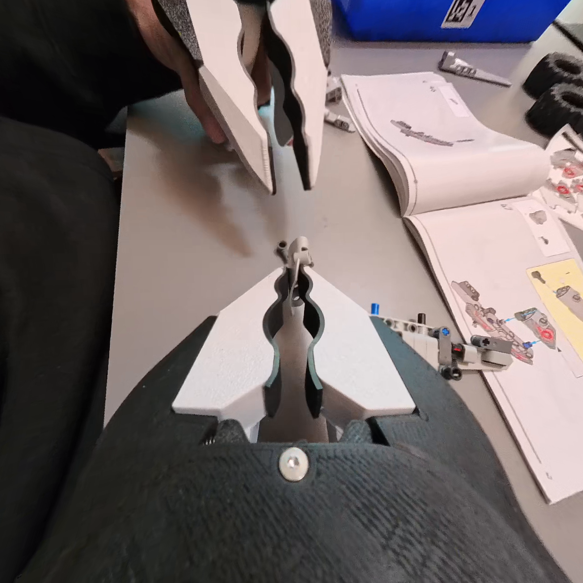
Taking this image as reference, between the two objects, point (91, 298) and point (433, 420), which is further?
point (91, 298)

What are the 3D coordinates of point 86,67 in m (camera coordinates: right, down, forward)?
(-0.156, -0.172, 0.190)

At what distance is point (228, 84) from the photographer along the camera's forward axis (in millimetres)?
121

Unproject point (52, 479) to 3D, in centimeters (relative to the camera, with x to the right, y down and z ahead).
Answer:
(-12.7, 10.0, 13.4)

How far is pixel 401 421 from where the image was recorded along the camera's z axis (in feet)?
0.200

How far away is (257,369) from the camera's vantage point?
0.074m

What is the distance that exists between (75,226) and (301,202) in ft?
0.543

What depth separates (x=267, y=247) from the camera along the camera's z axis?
18.5cm

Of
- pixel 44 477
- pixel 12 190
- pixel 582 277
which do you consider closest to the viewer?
pixel 44 477

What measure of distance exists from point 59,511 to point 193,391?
0.146 meters

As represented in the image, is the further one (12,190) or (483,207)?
(483,207)

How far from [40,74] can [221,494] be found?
30.5 centimetres

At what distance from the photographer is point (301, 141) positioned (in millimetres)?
135

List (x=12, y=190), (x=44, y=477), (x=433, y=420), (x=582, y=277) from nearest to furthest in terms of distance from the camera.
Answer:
(x=433, y=420) < (x=44, y=477) < (x=12, y=190) < (x=582, y=277)

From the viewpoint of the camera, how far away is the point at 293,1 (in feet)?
0.433

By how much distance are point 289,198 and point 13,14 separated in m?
0.223

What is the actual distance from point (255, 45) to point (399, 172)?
0.431 ft

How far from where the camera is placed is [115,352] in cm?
14.9

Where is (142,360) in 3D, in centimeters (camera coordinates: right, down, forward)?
(-8.9, 4.1, 14.9)

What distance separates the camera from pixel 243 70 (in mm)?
123

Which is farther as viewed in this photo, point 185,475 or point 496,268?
point 496,268

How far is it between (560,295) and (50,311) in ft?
1.163

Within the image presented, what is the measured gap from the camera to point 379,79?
0.913ft
